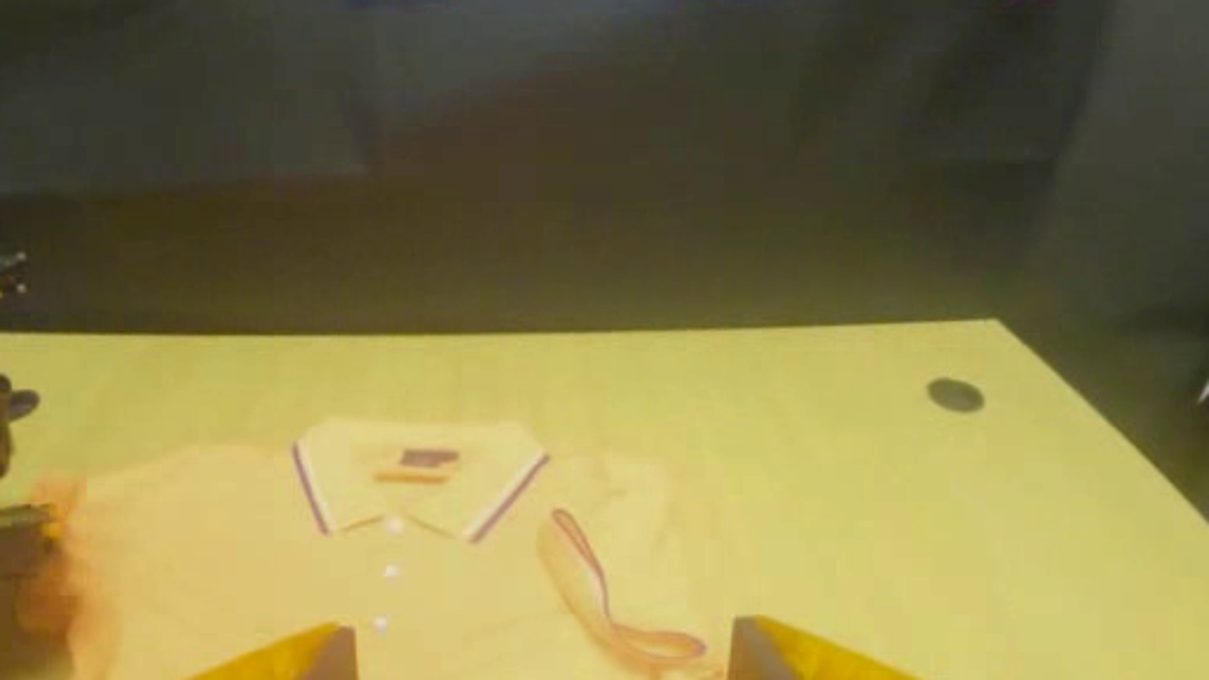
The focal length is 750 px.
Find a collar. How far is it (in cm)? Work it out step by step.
Pixel: (343, 451)
Endpoints: (300, 478), (530, 482)
Span in the image = sqrt((530 - 300)^2 + (482 - 478)^2) = 230 px
True span: about 15.8 cm
Depth = focal length * true span / span in the image = 750 * 15.8 / 230 = 51.5 cm
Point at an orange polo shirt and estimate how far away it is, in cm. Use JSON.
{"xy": [282, 533], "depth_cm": 43.9}
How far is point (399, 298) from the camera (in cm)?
67.2
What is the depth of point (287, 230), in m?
0.62
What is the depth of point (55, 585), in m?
0.37
